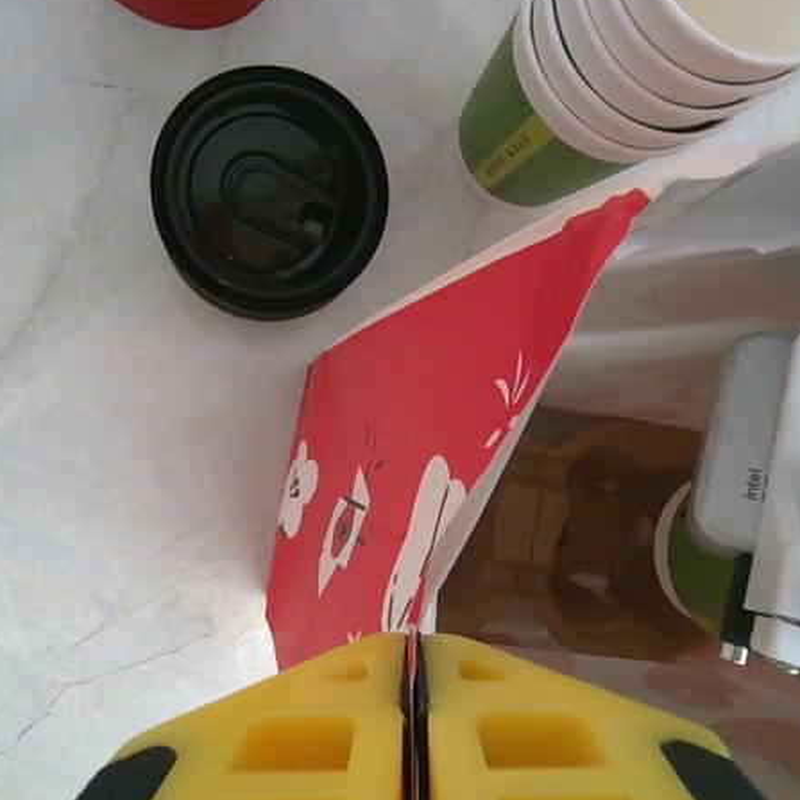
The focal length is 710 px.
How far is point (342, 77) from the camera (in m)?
0.337
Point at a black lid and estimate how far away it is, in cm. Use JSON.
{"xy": [269, 170], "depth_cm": 27.6}
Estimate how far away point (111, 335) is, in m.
0.302
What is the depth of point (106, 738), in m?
0.293
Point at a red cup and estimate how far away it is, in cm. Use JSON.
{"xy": [190, 0], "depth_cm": 29.9}
